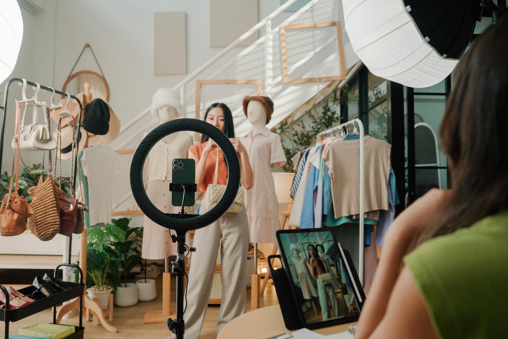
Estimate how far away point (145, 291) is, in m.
3.645
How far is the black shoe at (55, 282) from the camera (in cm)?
214.8
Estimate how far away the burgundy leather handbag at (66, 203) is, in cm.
214.1
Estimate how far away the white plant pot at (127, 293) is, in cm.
346.1
